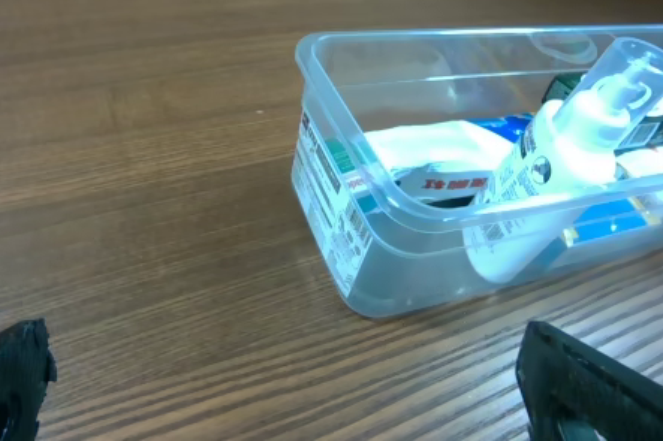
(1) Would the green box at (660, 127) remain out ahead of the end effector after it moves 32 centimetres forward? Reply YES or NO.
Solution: NO
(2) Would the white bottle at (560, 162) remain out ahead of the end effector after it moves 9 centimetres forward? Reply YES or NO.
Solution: YES
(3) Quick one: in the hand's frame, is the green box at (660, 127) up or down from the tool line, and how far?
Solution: 4.0 centimetres down
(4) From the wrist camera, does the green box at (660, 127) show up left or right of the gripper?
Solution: Right
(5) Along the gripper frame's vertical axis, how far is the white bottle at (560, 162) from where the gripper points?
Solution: 2.1 centimetres down
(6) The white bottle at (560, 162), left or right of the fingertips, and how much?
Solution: 12.6 centimetres to the right
